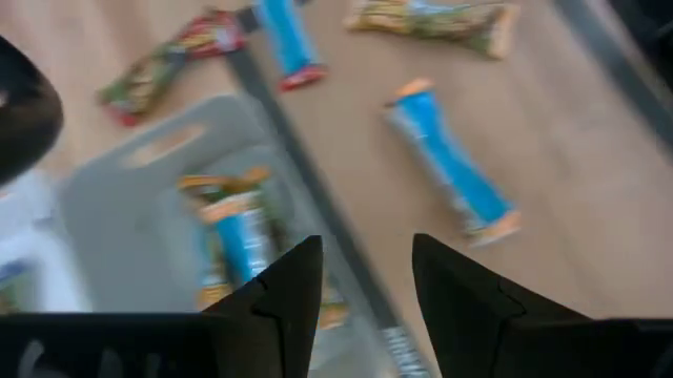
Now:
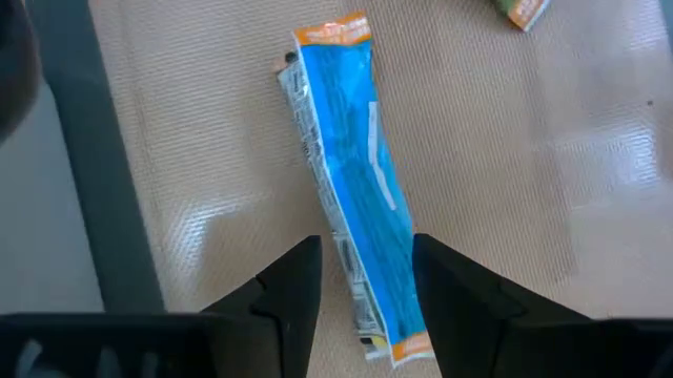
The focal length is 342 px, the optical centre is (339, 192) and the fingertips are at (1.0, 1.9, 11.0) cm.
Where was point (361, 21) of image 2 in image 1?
[421, 80]
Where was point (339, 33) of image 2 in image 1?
[412, 88]
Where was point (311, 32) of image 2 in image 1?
[397, 90]
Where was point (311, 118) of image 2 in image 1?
[412, 131]
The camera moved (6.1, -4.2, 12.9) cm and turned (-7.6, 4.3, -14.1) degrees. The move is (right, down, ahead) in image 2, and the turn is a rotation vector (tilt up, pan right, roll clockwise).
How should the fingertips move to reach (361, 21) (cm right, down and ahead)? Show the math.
Match in image 1: (421, 80)
Lens distortion: small
With the camera's turn undone = (421, 80) rotated by (7.6, -4.3, 14.1) degrees = (429, 52)
Shift in x = 429 - 361 = 68 px
Pixels from centre = 429 - 339 = 90 px
Depth = (focal length * move right - pixels from centre * move ahead) / shift = (342 * 6.1 - 90 * 12.9) / 68 = (2086.2 - 1161) / 68 = 925.2 / 68 = 13.6 cm
Right of the camera = (x - centre x) * depth / focal length = (361 - 339) * 13.6 / 342 = 0.9 cm
Down from the camera = (y - centre y) * depth / focal length = (21 - 192) * 13.6 / 342 = -6.8 cm
Offset = (right, down, depth) - fingertips = (0.9, -6.8, 13.6) - (1.0, 1.9, 11.0) = (-0.1, -8.7, 2.6) cm
Between the fingers? no
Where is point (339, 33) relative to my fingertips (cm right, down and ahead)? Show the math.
Match in image 1: (412, 88)
Lens distortion: small
With the camera's turn undone = (412, 88) rotated by (7.6, -4.3, 14.1) degrees = (418, 58)
Shift in x = 418 - 339 = 79 px
Pixels from centre = 418 - 339 = 79 px
Depth = (focal length * move right - pixels from centre * move ahead) / shift = (342 * 6.1 - 79 * 12.9) / 79 = (2086.2 - 1019.1) / 79 = 1067.1 / 79 = 13.5 cm
Right of the camera = (x - centre x) * depth / focal length = (339 - 339) * 13.5 / 342 = 0.0 cm
Down from the camera = (y - centre y) * depth / focal length = (33 - 192) * 13.5 / 342 = -6.3 cm
Offset = (right, down, depth) - fingertips = (0.0, -6.3, 13.5) - (1.0, 1.9, 11.0) = (-1.0, -8.2, 2.5) cm
Between the fingers? no
